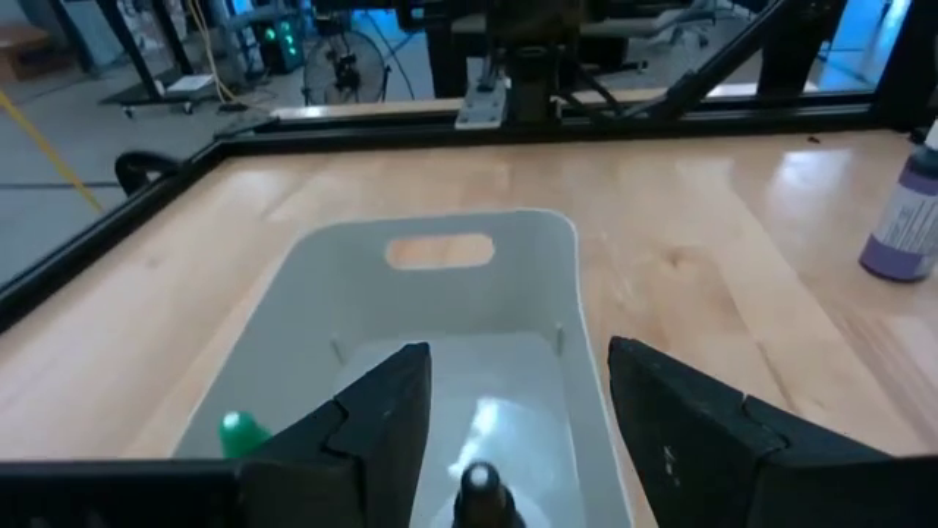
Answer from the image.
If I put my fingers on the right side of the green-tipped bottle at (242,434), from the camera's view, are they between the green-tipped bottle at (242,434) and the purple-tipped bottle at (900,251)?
Yes

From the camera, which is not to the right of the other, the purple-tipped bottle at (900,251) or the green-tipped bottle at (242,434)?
The green-tipped bottle

